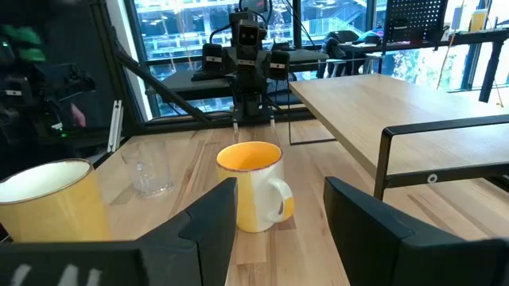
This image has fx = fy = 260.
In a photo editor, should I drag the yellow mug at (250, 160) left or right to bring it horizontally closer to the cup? Left.
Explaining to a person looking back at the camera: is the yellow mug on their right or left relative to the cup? Left.
